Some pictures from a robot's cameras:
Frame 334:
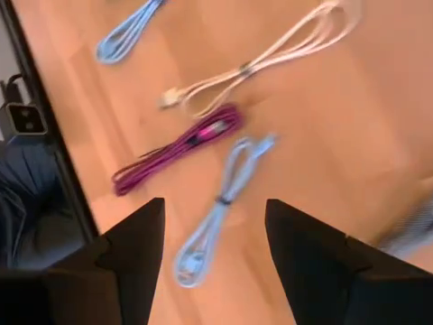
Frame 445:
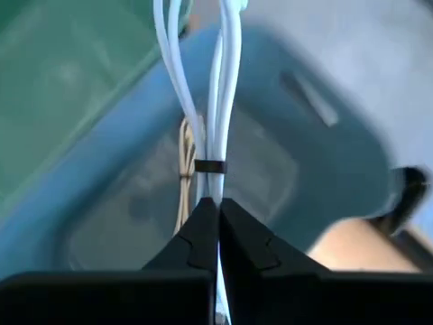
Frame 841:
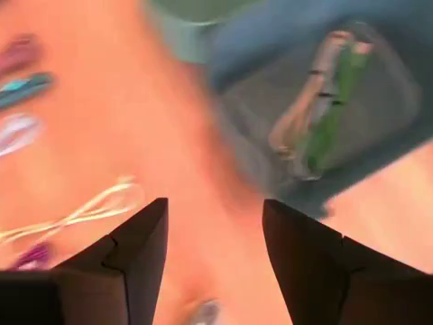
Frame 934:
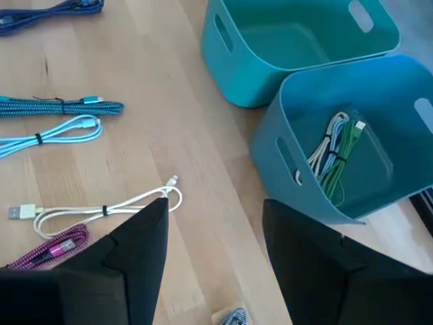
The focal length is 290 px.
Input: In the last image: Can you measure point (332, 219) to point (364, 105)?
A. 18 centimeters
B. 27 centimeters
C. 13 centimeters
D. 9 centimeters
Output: B.
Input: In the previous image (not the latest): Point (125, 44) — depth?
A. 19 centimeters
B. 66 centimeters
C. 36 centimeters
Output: C.
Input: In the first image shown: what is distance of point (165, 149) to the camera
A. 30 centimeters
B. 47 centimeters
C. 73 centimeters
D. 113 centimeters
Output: A.
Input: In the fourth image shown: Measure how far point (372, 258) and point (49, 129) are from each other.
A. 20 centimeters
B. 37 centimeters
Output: B.
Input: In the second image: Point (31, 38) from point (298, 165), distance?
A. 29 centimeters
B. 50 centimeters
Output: A.
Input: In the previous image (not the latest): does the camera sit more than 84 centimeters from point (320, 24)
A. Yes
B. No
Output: B.
